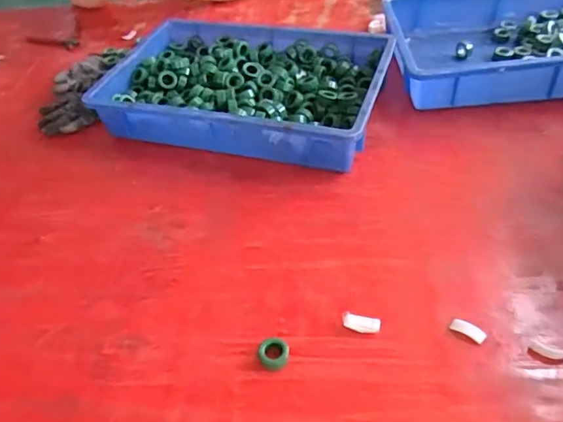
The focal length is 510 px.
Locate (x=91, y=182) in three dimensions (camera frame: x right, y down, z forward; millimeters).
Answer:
(-289, -43, 764)

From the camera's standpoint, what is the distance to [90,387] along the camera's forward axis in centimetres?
50.9

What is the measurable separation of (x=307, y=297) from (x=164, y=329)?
0.535 ft

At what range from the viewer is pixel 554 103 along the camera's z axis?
818mm

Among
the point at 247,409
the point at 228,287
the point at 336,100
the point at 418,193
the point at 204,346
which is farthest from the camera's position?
the point at 336,100

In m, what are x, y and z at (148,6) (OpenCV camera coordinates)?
(-0.317, -0.489, 1.198)

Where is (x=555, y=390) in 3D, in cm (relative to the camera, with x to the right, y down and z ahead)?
(25.2, 16.5, 47.1)

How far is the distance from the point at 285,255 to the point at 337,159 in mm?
161

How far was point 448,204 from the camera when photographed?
2.159 feet

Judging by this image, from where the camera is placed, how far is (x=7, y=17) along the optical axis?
1.232 meters

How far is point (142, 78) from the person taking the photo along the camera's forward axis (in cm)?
84.8

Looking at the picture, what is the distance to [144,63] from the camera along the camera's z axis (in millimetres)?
856

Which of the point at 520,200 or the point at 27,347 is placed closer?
the point at 27,347

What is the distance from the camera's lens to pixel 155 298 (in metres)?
0.594

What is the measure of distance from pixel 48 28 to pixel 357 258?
1.070m

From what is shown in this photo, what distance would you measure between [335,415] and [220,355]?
131 millimetres

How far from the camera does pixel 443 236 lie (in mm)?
617

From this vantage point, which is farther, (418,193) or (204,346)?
(418,193)

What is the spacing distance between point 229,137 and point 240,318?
0.941ft

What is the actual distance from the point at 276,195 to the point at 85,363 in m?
0.332

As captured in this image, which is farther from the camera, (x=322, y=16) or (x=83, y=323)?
(x=322, y=16)

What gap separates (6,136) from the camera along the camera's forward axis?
86.2 cm

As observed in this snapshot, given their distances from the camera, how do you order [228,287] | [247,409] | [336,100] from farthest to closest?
1. [336,100]
2. [228,287]
3. [247,409]
